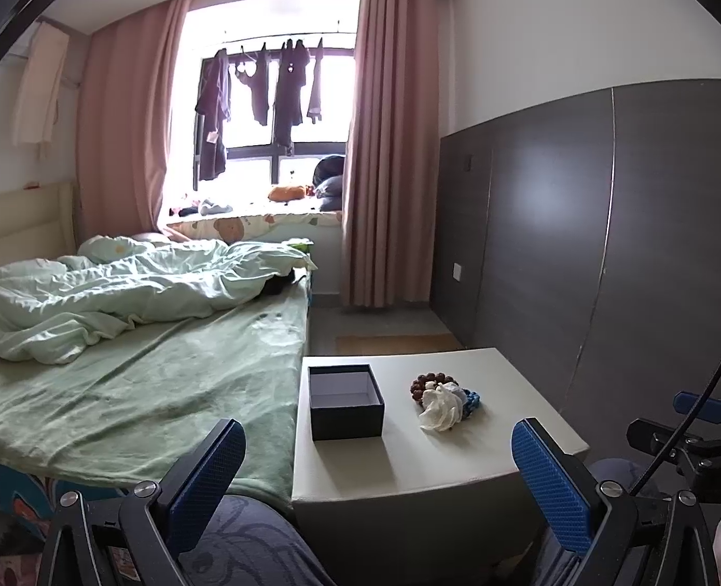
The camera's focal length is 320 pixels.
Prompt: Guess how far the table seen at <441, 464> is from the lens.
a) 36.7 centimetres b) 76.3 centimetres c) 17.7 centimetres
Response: a

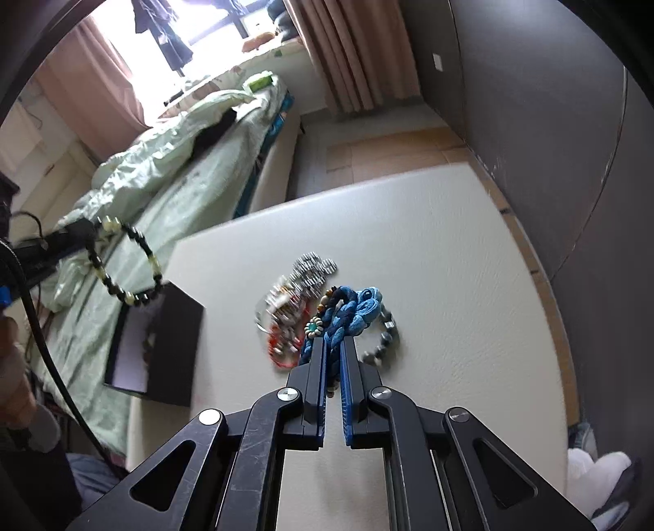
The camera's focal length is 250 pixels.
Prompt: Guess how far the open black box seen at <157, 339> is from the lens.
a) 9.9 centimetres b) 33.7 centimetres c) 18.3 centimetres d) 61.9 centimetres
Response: c

